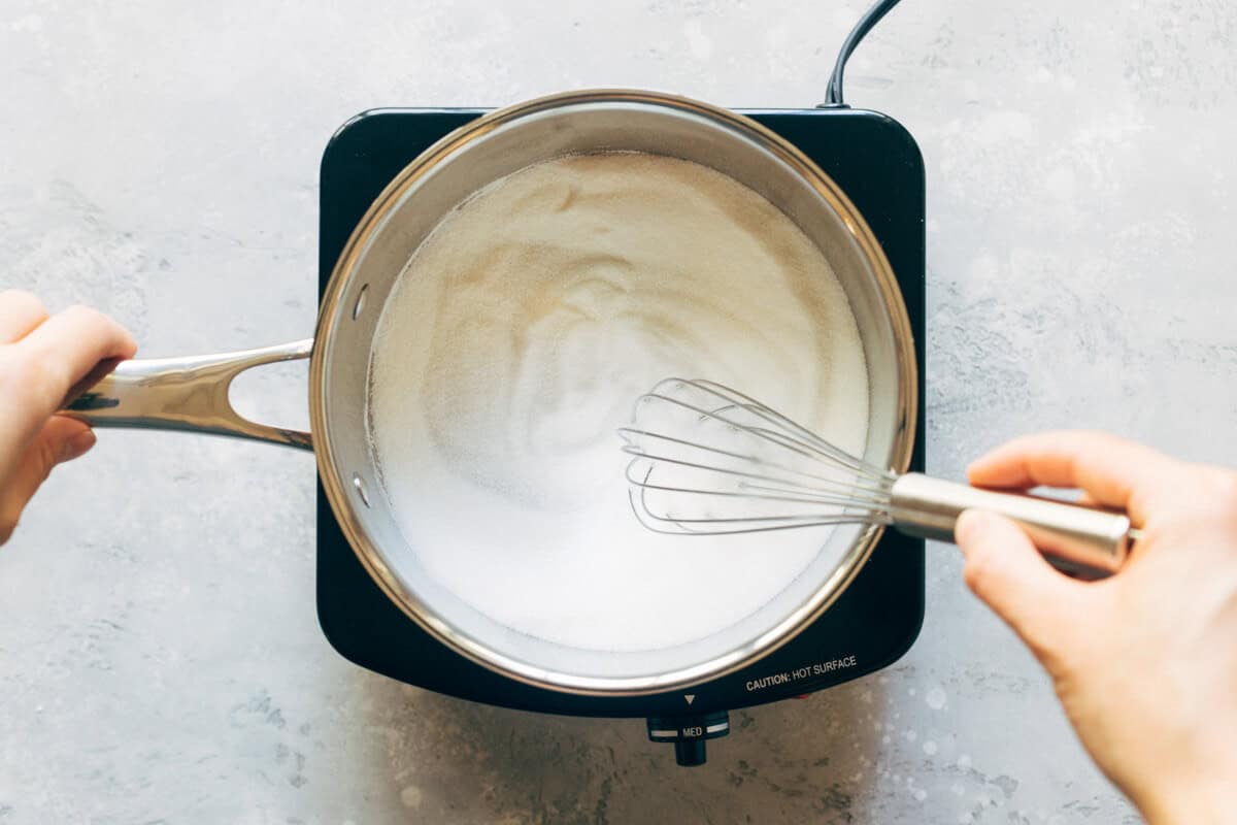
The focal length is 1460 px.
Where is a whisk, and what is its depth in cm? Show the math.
Location: (818, 483)
Edge pixels: (619, 434), (1127, 546)
Apparent span = √((1127 - 619)² + (546 - 434)²) = 520 px
Actual span ≈ 18.8 cm
Depth = focal length · actual span / apparent span = 1460 · 18.8 / 520 = 52.8 cm
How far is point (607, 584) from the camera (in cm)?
53.3
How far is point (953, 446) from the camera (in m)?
0.599
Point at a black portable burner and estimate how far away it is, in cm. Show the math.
Location: (773, 677)
Edge pixels: (511, 706), (842, 107)
Apparent span = √((842 - 511)² + (706 - 107)²) = 684 px
Actual span ≈ 25.3 cm
Depth = focal length · actual span / apparent span = 1460 · 25.3 / 684 = 54.0 cm
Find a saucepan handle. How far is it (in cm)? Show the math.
Location: (187, 395)
Edge pixels: (61, 413), (310, 353)
Apparent span = √((310 - 61)² + (413 - 353)²) = 256 px
Actual span ≈ 8.4 cm
Depth = focal length · actual span / apparent span = 1460 · 8.4 / 256 = 47.9 cm
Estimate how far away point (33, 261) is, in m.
0.618
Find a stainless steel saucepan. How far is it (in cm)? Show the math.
Location: (372, 289)
Edge pixels: (81, 418), (904, 320)
Apparent span = √((904 - 81)² + (418 - 320)²) = 829 px
Actual span ≈ 28.4 cm
Depth = focal length · actual span / apparent span = 1460 · 28.4 / 829 = 50.0 cm
